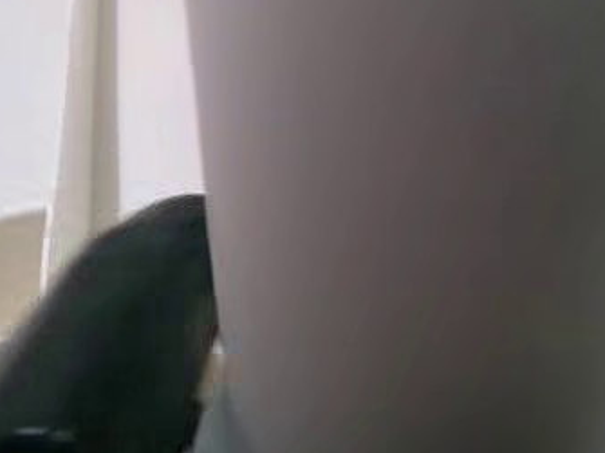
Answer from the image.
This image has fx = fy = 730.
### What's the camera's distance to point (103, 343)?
2.6 inches

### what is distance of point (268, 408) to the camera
2.7 inches

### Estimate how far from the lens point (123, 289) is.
2.7 inches

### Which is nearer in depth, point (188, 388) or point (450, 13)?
point (450, 13)

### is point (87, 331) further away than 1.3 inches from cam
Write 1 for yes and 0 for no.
1

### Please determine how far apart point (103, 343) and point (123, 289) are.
0.2 inches

